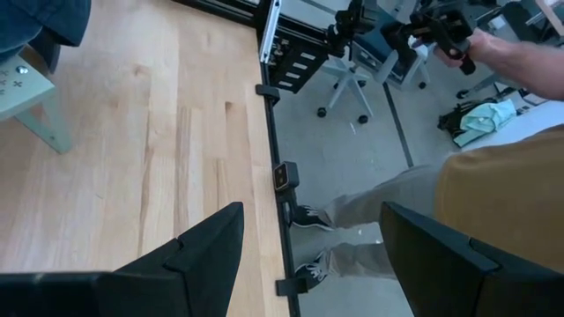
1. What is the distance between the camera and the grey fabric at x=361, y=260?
1.134 m
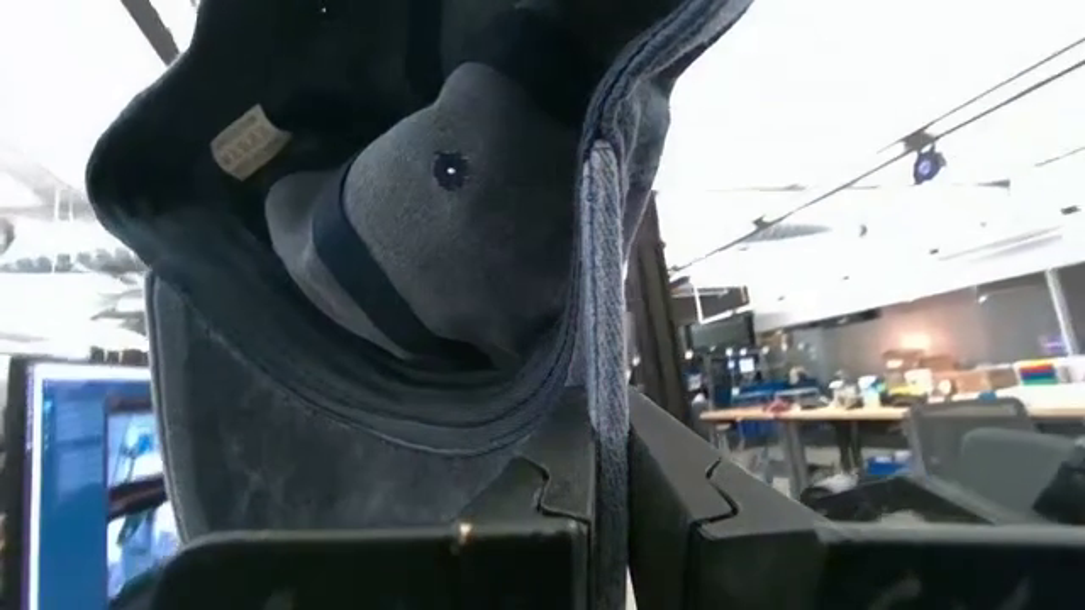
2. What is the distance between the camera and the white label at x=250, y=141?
0.179 m
